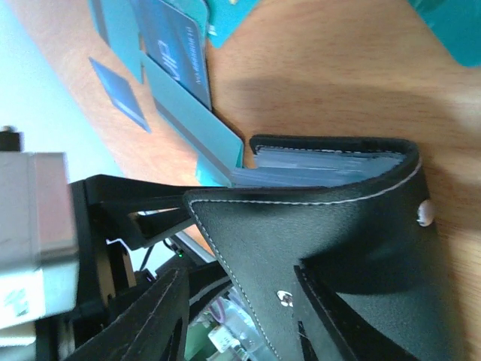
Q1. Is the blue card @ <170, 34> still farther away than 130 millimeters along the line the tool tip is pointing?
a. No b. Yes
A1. a. No

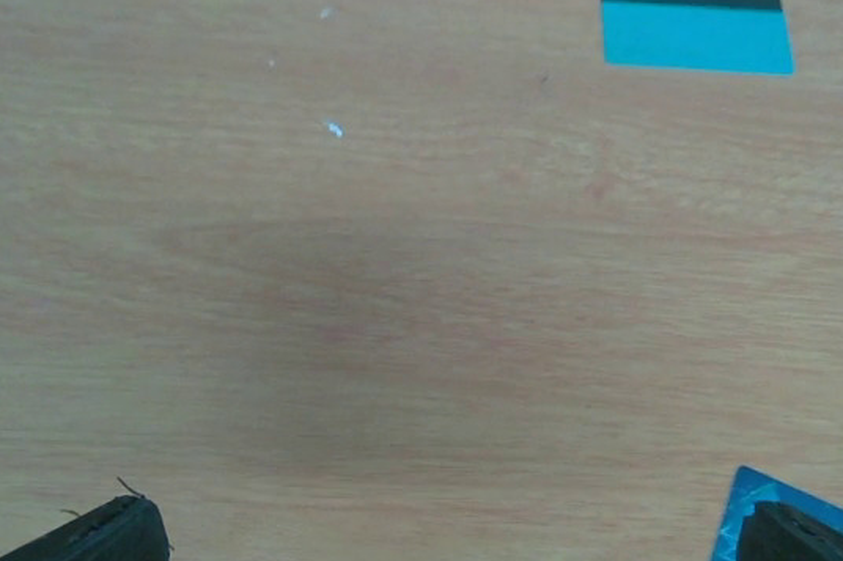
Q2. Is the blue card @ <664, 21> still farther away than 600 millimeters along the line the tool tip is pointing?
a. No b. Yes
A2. a. No

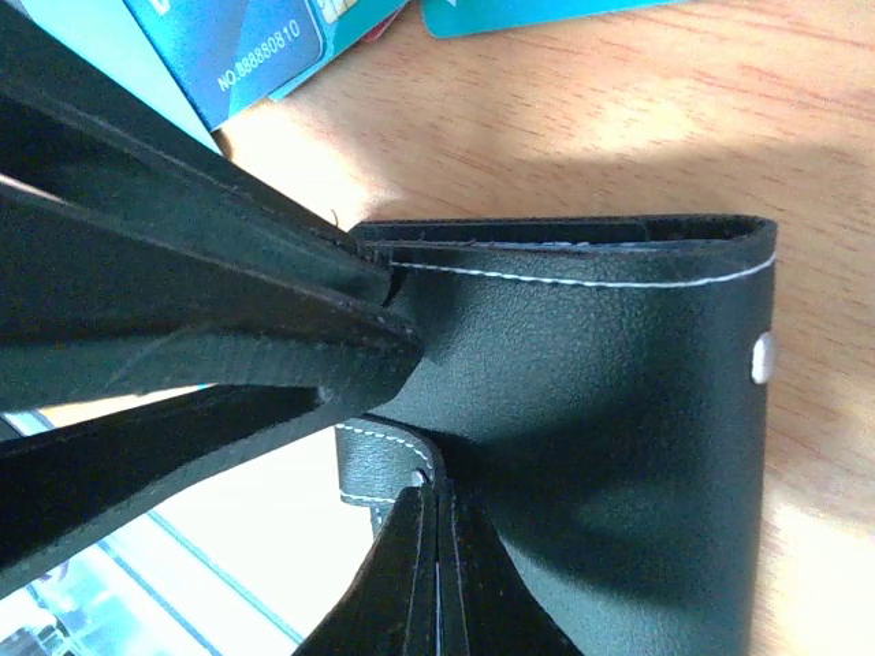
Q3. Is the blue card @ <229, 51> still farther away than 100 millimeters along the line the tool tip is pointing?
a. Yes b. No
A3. b. No

